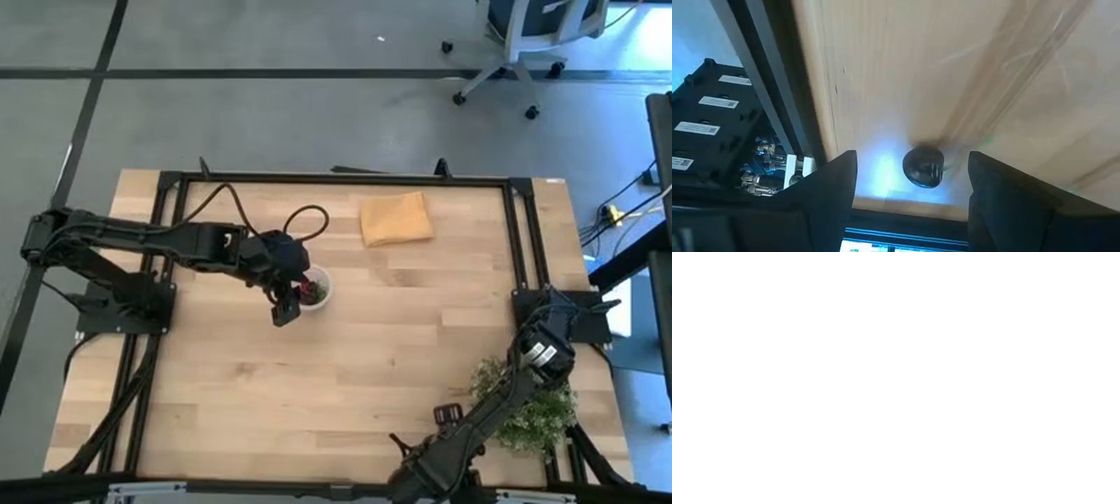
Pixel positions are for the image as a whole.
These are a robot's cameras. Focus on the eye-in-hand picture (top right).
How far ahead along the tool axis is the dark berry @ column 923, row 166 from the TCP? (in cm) Approximately 1.2 centimeters.
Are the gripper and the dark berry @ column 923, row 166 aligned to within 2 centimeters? Yes.
